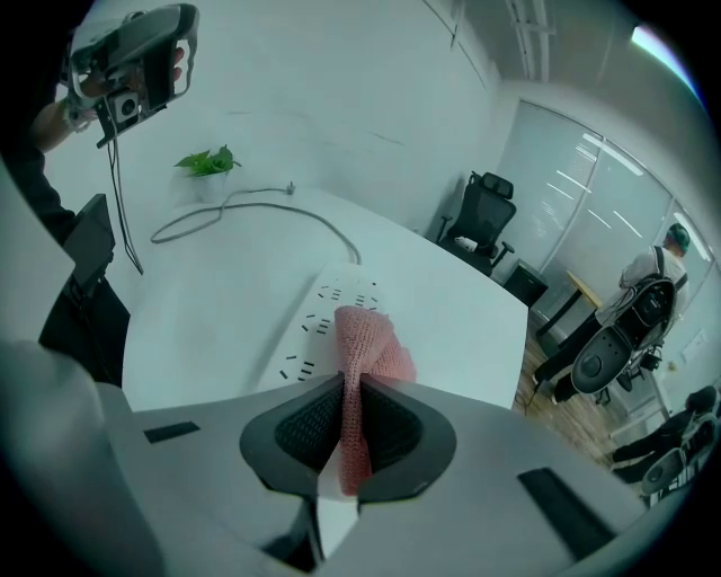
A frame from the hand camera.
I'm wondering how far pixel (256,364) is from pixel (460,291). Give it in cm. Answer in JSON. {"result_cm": 32.5}
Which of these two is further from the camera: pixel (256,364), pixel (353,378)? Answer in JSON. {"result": "pixel (256,364)"}
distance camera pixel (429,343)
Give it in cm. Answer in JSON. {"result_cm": 19.3}
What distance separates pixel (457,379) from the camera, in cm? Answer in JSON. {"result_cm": 16.2}
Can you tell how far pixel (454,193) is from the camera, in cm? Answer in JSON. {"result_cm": 169.4}
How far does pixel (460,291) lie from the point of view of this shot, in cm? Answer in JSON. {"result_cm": 28.6}
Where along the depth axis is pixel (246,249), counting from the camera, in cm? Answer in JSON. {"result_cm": 26.3}
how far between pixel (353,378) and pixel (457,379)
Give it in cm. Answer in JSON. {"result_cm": 13.7}
